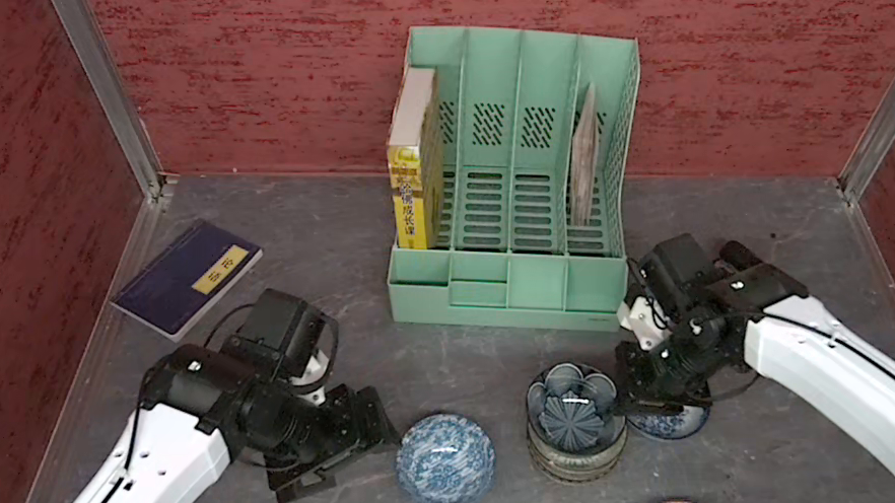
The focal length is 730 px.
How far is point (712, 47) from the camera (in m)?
1.07
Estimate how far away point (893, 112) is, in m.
1.13
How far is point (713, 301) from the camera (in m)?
0.62
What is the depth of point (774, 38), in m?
1.06
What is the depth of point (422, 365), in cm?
101.0
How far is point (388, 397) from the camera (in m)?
0.97
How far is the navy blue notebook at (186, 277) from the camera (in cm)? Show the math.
Edge pixels: (138, 324), (233, 230)
Actual span ~ 20.0 cm
Span in pixels = sqrt((233 - 138)**2 + (324 - 230)**2) = 134 px
Depth = focal length * actual span / span in pixels = 730 * 20.0 / 134 = 109.0 cm
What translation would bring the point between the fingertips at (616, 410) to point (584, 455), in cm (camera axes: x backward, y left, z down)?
2.7, 4.0, 4.5
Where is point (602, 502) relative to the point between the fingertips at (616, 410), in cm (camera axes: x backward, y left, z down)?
-5.0, 0.7, 12.3
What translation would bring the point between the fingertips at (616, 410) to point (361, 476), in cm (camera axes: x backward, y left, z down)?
-7.1, 30.3, 9.8
